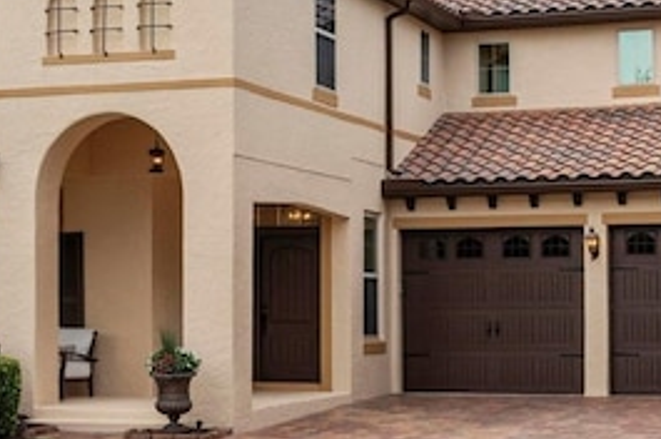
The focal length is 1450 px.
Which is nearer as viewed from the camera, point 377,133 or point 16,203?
point 16,203

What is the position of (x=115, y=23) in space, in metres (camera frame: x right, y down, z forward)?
(-2.69, -2.45, 18.16)

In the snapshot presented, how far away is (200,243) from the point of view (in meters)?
17.7

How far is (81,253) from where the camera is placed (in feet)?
68.7

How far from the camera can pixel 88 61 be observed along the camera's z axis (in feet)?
59.8

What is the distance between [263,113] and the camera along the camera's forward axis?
1847cm

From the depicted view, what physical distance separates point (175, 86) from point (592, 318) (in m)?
7.86

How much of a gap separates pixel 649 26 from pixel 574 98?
1646mm

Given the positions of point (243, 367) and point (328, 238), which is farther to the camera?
point (328, 238)

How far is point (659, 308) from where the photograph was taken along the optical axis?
21.9 meters

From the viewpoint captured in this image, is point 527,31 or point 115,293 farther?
point 527,31

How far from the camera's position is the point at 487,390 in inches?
887

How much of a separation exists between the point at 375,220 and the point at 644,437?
674 cm

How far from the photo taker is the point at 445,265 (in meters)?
22.9

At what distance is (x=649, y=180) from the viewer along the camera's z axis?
833 inches

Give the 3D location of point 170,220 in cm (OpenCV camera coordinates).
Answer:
(-232, 2, 2101)

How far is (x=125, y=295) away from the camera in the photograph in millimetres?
20643

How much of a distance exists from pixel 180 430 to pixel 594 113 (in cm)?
1015

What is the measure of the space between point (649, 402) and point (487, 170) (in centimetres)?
421

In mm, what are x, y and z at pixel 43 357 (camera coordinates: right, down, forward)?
(-3639, 1756, 18235)

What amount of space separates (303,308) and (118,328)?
2981mm
